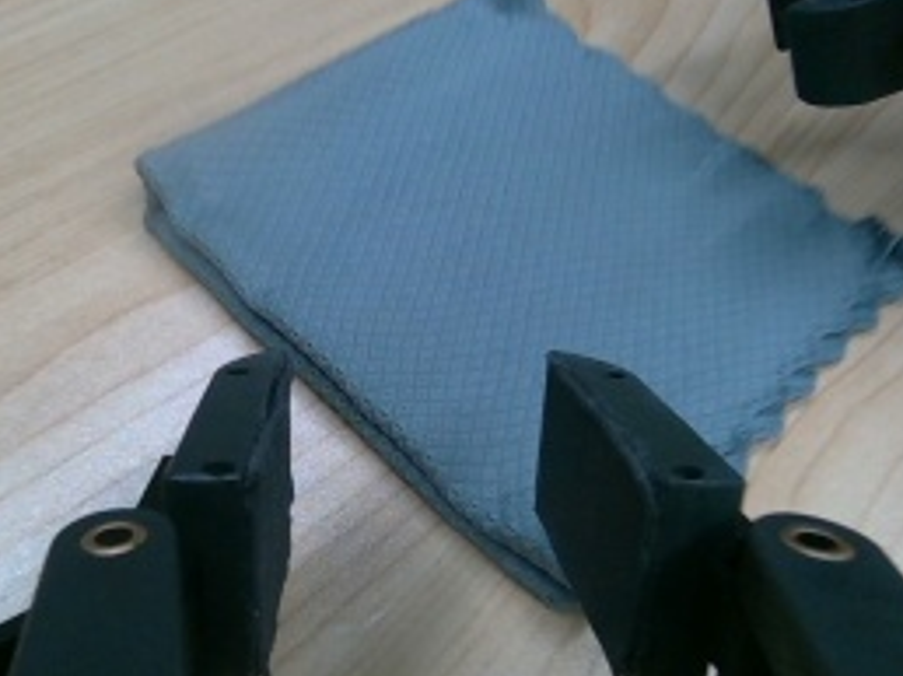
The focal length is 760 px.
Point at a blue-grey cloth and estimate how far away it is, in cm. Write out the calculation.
Location: (463, 208)
Opposite edges: (354, 54), (755, 440)
Apparent size = sqrt((755 - 354)^2 + (440 - 54)^2) = 557 px
Actual size ≈ 12.6 cm
Distance from the camera = focal length * actual size / apparent size = 760 * 12.6 / 557 = 17.2 cm
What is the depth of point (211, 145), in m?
0.163
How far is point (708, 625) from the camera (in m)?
0.073
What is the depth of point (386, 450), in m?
0.131
